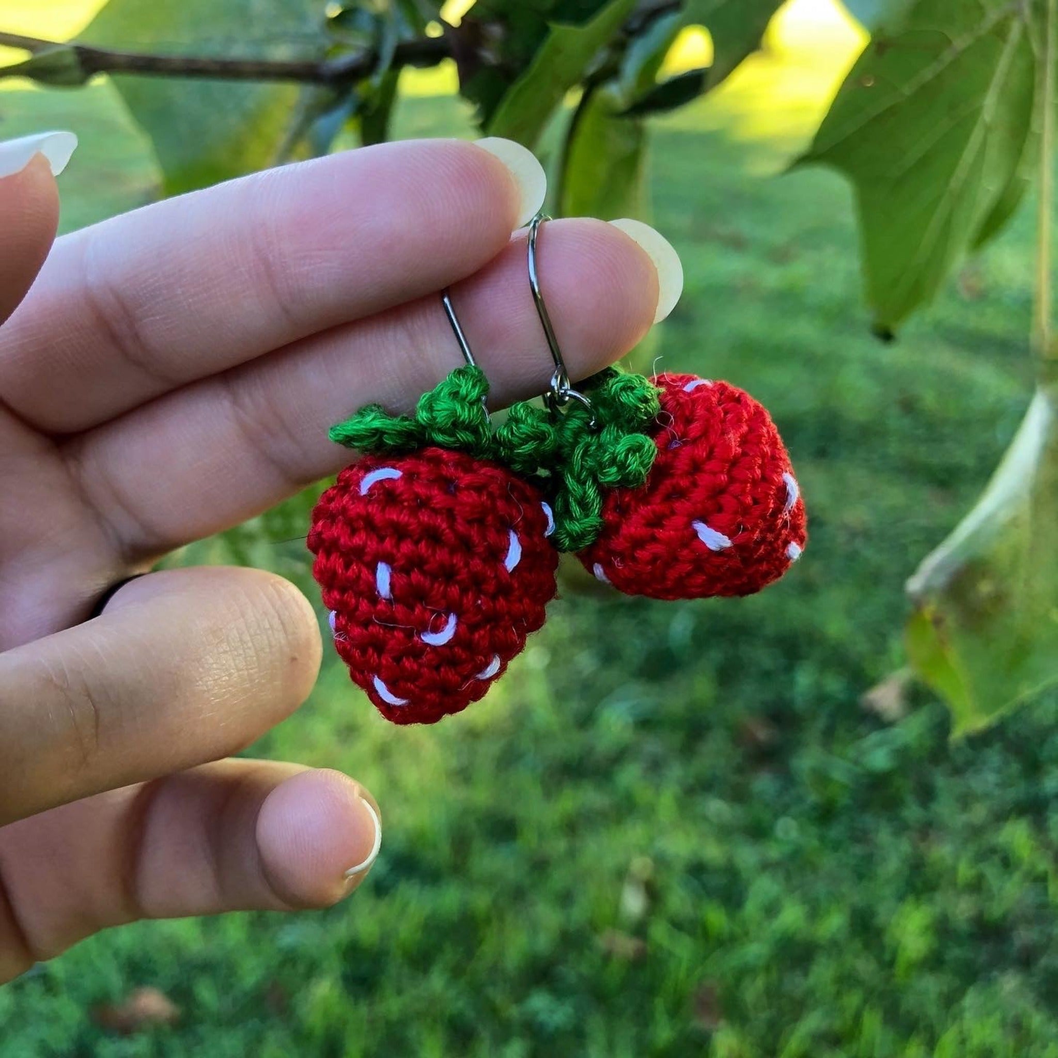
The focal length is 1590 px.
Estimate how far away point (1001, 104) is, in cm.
19.7
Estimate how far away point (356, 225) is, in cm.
17.5
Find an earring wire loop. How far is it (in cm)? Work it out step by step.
Location: (560, 371)
Endpoints: (530, 221), (589, 424)
Size in pixels = sqrt((589 - 530)^2 + (424 - 221)^2) = 211 px
Physical size ≈ 2.4 cm
Depth = focal length * physical size / size in pixels = 1590 * 2.4 / 211 = 18.1 cm
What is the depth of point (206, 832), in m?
0.197
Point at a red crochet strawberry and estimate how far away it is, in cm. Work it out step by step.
Location: (431, 576)
Endpoints: (420, 721), (441, 449)
Size in pixels = sqrt((441 - 420)^2 + (721 - 449)^2) = 273 px
Physical size ≈ 2.8 cm
Depth = focal length * physical size / size in pixels = 1590 * 2.8 / 273 = 16.3 cm
